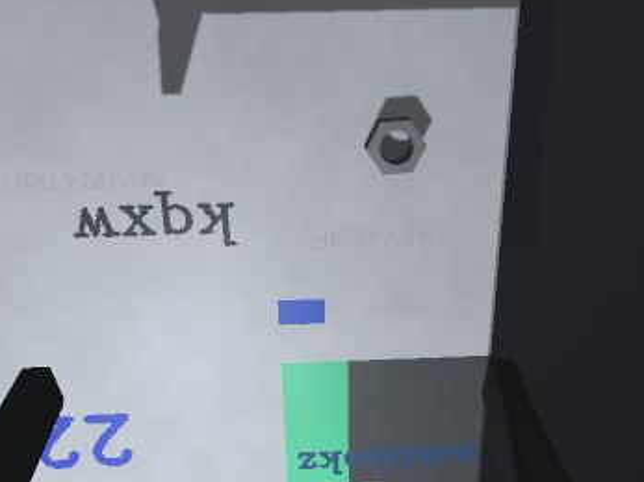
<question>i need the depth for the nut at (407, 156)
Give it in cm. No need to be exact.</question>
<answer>21</answer>
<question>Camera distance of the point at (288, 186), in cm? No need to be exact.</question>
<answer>22</answer>
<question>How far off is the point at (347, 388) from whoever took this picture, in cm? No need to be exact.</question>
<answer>25</answer>
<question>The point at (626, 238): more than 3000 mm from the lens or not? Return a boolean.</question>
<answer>false</answer>
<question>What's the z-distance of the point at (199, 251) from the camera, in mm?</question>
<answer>228</answer>
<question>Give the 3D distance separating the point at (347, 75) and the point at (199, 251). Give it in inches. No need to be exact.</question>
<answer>4</answer>
